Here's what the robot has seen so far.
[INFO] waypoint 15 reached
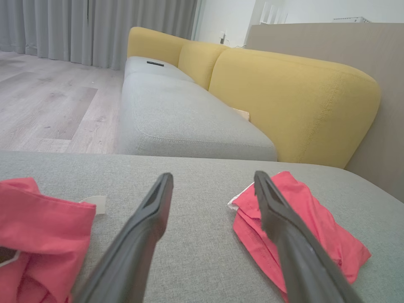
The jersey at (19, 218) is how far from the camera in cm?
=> Approximately 14.8 cm.
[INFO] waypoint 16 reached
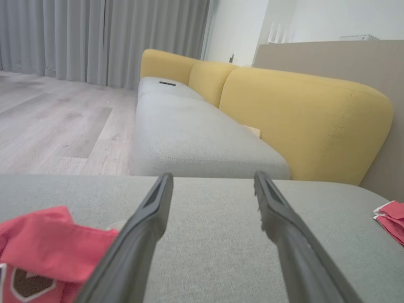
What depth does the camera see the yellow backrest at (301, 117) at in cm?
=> 83.1 cm.
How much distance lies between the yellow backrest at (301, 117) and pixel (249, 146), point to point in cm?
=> Roughly 25.4 cm.
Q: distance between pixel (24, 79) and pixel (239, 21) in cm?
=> I get 280.7 cm.
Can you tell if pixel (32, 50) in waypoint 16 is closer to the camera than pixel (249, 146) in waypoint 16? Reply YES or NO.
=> NO.
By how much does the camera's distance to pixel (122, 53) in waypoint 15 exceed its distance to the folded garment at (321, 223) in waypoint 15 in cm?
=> Depth difference is 305.5 cm.
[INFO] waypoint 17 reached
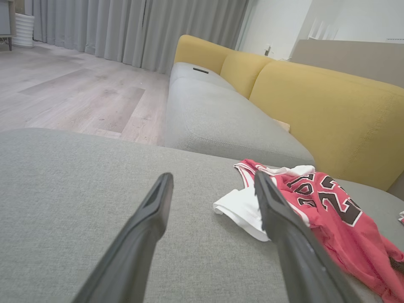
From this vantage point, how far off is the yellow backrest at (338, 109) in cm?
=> Somewhere near 80.6 cm.
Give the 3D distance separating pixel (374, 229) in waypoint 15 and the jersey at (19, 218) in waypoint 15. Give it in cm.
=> About 49.8 cm apart.
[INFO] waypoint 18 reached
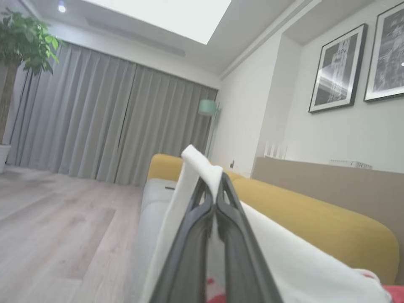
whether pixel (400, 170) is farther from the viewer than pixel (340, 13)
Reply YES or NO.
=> NO.
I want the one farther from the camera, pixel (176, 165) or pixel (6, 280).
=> Pixel (176, 165) is farther.
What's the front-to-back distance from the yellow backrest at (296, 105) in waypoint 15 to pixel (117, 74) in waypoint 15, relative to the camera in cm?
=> About 221.2 cm further away.
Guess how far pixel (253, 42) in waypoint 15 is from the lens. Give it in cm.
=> Its depth is about 171.4 cm.
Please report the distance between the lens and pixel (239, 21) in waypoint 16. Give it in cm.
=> The camera is 223.7 cm from pixel (239, 21) in waypoint 16.
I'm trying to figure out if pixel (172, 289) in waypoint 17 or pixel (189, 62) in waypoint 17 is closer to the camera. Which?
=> Pixel (172, 289) in waypoint 17 is closer to the camera.
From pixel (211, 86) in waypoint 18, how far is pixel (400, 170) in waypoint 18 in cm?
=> Estimated: 328.8 cm.
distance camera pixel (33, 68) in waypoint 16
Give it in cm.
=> Maybe 308.0 cm.
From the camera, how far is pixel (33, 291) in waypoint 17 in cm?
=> Its depth is about 16.0 cm.
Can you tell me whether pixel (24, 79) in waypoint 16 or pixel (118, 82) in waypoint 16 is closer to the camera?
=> Pretty sure it's pixel (24, 79) in waypoint 16.
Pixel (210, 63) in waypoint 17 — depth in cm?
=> Somewhere near 276.4 cm.
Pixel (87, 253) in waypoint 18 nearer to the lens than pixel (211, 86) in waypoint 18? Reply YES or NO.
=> YES.
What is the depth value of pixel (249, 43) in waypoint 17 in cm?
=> 288.9 cm.
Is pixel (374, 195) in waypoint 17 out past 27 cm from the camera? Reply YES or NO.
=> YES.
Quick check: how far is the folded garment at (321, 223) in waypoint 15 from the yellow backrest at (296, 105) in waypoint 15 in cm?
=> Around 64.2 cm.
